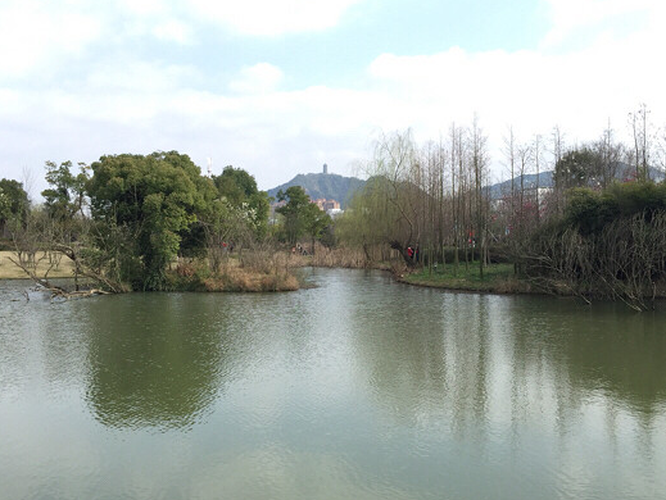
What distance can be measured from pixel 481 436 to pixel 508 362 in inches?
156

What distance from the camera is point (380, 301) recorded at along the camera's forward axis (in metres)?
18.9

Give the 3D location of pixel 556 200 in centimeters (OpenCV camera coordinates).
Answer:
(1018, -226, 2467)

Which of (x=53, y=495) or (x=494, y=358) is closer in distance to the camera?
(x=53, y=495)

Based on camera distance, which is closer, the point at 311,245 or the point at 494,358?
the point at 494,358

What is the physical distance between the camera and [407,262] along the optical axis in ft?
96.4

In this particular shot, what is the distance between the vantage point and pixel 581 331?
12.7m

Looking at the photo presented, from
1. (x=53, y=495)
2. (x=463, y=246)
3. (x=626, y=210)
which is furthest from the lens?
(x=463, y=246)

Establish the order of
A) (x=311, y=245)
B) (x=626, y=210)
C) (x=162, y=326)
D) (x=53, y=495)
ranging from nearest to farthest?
(x=53, y=495), (x=162, y=326), (x=626, y=210), (x=311, y=245)

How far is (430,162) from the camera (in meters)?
28.3

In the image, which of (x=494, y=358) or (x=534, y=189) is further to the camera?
(x=534, y=189)

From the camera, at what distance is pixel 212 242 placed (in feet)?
73.6

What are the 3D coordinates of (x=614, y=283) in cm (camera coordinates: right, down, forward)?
(898, 108, 1733)

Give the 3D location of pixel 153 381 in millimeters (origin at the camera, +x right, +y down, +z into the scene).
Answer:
(-2851, 2086, 8673)

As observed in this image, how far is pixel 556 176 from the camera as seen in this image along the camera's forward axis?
2970cm

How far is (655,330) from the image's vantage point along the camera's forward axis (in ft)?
41.5

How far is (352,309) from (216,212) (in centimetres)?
928

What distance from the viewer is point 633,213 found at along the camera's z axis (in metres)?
17.2

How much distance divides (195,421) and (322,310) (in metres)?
10.00

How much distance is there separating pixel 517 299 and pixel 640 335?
684 cm

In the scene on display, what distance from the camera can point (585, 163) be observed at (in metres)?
32.8

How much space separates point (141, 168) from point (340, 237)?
17.9 m

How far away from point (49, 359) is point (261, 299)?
961 centimetres
